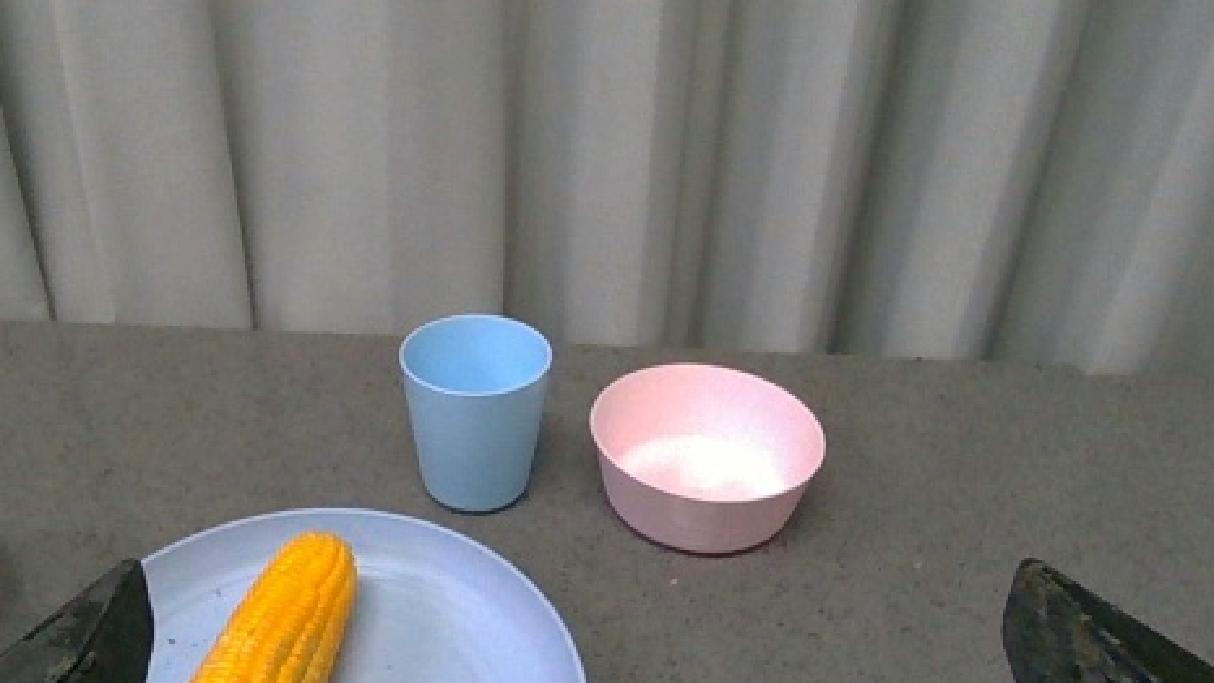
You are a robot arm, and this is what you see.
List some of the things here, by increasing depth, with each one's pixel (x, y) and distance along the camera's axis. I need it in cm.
1. light blue cup: [475, 387], 56.3 cm
2. pink bowl: [694, 457], 58.0 cm

